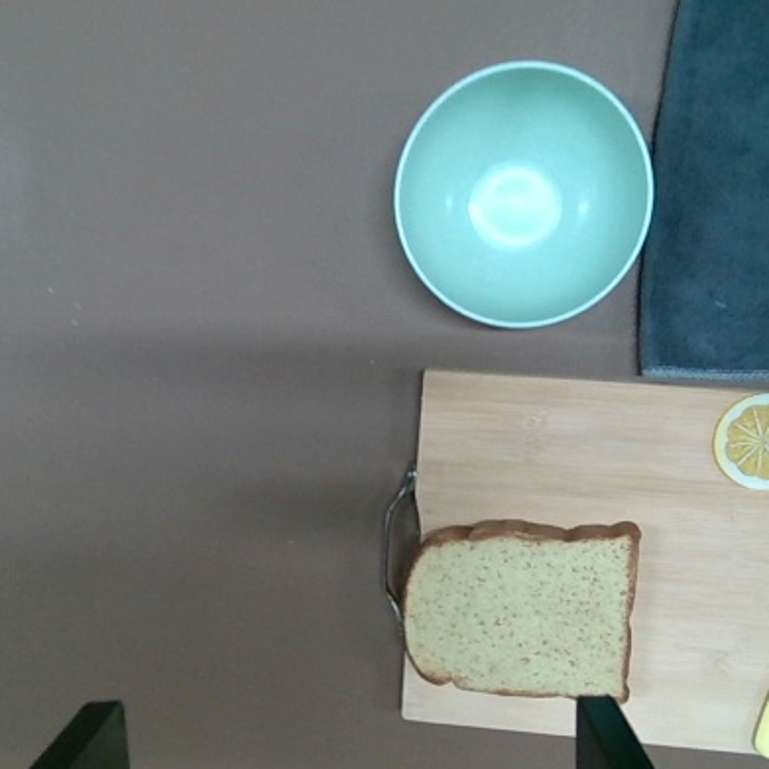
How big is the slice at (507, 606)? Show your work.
Actual size ≈ 13.7 cm
Edges: (406, 603), (630, 611)
Size in the image = √((630 - 406)² + (611 - 603)²) = 224 px
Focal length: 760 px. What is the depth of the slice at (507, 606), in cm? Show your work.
Depth = focal length × actual size / size in the image = 760 × 13.7 / 224 = 46.5 cm
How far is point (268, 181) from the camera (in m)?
0.452
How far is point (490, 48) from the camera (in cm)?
42.6
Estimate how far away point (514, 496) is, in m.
0.472
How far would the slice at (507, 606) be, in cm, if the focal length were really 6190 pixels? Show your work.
Depth = focal length × actual size / size in the image = 6190 × 13.7 / 224 = 378.6 cm
